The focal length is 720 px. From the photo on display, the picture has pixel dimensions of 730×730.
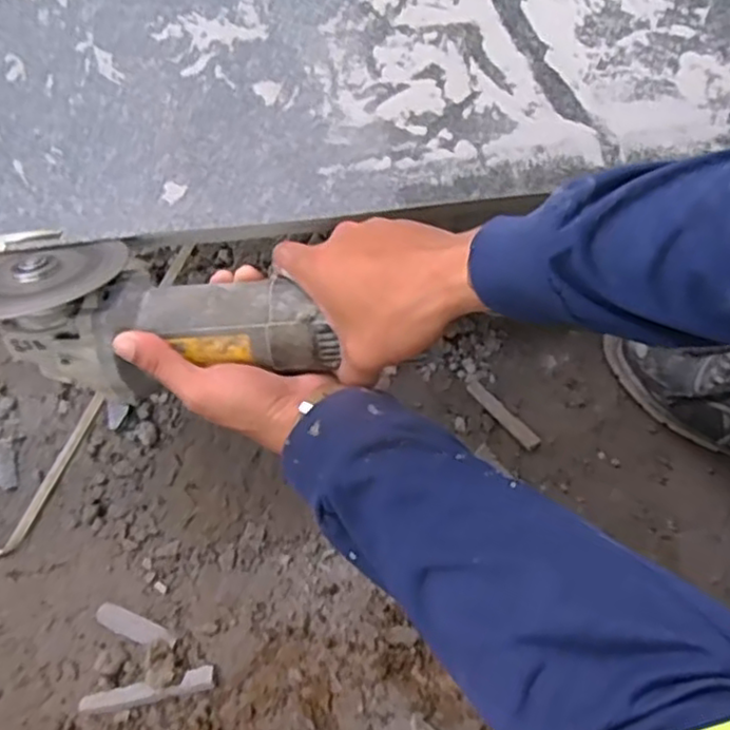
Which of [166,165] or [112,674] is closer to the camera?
[166,165]

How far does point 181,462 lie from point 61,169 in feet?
0.88

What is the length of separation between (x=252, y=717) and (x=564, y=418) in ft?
1.19

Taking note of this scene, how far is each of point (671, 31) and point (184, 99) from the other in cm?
33.3

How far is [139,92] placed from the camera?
48.9 cm

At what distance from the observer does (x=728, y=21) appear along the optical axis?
0.49m

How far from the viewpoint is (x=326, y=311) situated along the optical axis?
16.03 inches

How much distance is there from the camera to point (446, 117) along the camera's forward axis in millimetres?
479

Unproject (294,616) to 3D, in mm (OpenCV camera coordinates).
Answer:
(-58, 209, 599)

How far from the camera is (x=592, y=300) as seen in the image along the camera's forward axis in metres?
0.33

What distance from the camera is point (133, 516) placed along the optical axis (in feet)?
2.06

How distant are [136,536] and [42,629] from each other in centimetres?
10.6

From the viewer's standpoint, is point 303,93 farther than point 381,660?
No

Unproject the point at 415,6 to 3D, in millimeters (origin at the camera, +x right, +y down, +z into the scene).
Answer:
(35, -248, 505)

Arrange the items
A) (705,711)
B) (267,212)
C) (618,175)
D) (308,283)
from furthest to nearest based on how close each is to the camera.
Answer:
(267,212) → (308,283) → (618,175) → (705,711)

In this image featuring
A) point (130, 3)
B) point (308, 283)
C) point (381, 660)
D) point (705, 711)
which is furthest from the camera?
point (381, 660)

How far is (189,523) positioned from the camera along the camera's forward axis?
0.62 meters

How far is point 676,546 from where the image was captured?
60.9 centimetres

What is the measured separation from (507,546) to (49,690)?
463 mm

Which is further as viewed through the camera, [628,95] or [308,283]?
[628,95]

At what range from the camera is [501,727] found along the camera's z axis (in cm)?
31.4

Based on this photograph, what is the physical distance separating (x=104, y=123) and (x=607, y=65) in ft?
1.11

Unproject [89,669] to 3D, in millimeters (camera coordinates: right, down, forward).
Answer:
(-226, 249, 591)
